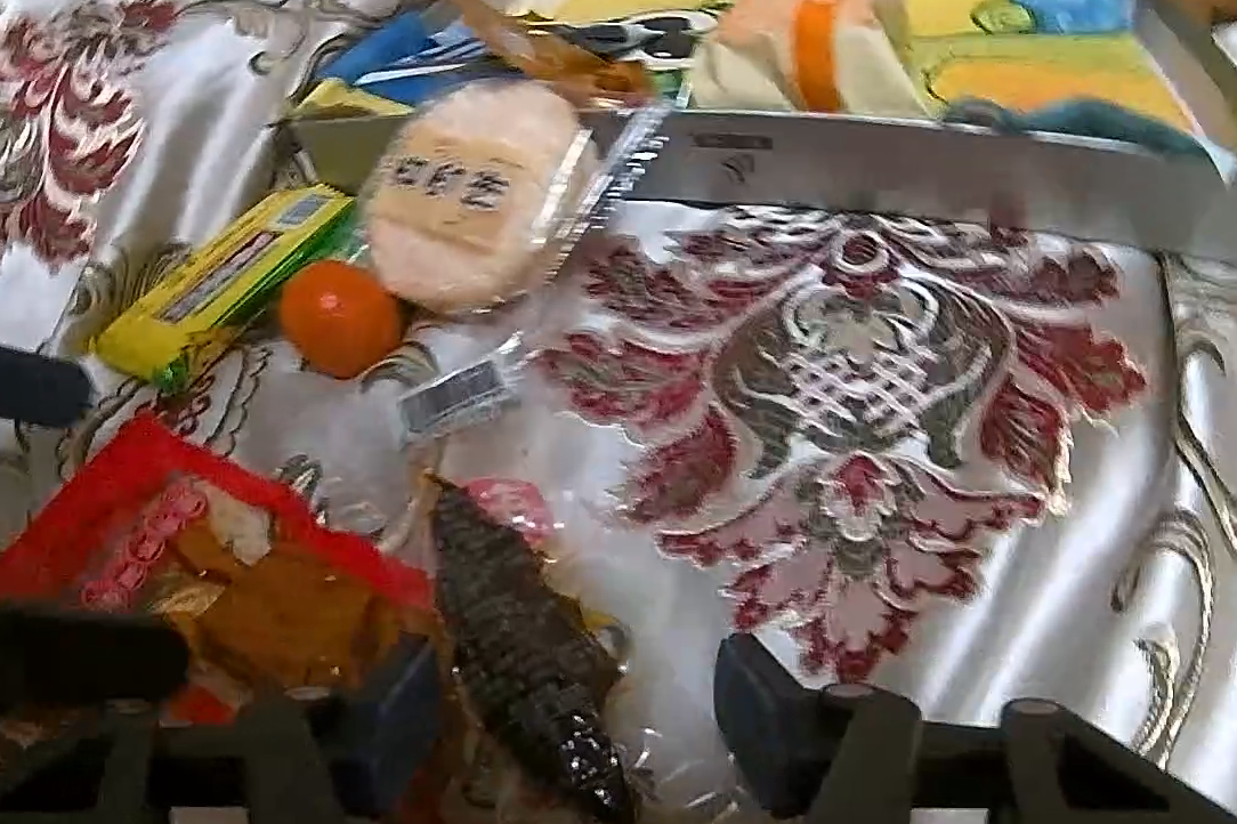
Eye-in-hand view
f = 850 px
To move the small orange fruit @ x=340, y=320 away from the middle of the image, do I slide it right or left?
left
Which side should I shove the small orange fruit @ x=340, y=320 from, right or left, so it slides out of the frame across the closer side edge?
right
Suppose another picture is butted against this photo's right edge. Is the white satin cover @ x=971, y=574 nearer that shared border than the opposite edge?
yes
